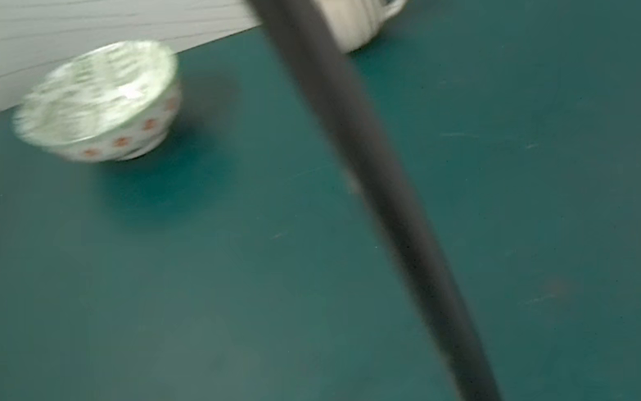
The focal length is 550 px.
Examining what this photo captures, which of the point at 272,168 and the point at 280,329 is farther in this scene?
the point at 272,168

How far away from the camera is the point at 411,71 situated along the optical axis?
21.08 inches

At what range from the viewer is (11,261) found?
0.531 m

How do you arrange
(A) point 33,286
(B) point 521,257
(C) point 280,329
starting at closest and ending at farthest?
(B) point 521,257 → (C) point 280,329 → (A) point 33,286

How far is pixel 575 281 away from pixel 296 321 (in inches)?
7.54

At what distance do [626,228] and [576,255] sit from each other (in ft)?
0.142

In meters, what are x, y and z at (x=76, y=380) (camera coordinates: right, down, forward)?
(-0.146, 0.105, 0.438)

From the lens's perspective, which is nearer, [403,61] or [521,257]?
[521,257]

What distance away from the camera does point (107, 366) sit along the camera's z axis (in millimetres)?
437

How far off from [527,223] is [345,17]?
26.8 centimetres

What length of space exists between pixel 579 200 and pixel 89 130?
43.4 cm

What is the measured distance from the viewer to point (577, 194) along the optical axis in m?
0.388

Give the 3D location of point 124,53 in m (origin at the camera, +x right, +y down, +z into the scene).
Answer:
(-0.168, -0.129, 0.582)

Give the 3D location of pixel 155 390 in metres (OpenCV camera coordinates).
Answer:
(-0.095, 0.110, 0.412)

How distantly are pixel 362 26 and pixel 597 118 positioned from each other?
0.247m

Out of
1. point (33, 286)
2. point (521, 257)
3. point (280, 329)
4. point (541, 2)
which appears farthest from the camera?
point (541, 2)

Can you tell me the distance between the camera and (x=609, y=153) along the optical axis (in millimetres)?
400

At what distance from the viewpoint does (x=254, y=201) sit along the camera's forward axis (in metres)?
0.489

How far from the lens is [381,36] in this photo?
585 mm

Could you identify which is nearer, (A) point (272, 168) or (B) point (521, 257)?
(B) point (521, 257)

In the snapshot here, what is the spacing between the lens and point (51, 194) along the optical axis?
56.9 cm

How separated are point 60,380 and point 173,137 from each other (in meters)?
0.212

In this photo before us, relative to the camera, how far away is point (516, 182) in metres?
0.414
